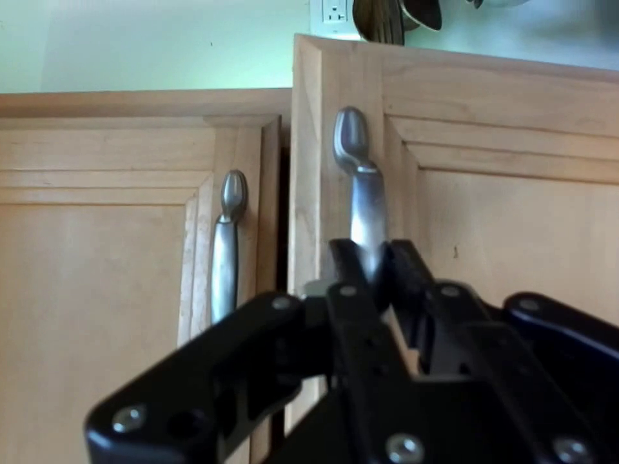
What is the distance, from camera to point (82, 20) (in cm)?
68.2

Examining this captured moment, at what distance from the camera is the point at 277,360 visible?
11.9 cm

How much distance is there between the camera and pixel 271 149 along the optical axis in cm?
28.1

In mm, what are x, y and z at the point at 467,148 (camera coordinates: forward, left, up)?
(209, -69, 36)

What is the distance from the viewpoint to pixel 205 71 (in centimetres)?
65.9

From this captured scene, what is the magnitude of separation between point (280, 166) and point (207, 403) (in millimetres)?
211

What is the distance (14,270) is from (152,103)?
136mm

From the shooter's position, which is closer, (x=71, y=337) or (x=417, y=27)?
(x=71, y=337)

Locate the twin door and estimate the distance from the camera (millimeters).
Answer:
[33,278], 281 millimeters

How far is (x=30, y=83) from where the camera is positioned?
64.6 cm

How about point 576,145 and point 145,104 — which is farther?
point 145,104

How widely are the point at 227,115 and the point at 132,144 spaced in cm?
6.1

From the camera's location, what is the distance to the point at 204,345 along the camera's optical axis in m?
0.102

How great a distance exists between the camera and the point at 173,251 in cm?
28.0

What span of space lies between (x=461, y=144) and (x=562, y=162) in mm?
46

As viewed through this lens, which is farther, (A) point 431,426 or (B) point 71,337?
(B) point 71,337

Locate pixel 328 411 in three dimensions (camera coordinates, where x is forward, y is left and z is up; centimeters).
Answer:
(8.8, -0.3, -3.3)

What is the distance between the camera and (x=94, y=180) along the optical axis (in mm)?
284
